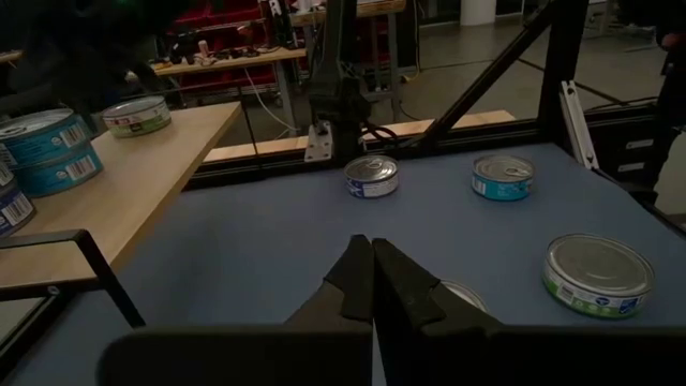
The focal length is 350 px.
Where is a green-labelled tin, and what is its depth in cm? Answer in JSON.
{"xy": [136, 117], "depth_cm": 46.5}
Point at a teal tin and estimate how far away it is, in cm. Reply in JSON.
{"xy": [46, 178], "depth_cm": 34.6}
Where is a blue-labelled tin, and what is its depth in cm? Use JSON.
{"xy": [504, 172], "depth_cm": 49.2}
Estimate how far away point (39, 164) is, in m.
0.341
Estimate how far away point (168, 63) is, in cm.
287.4
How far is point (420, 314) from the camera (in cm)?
6.3
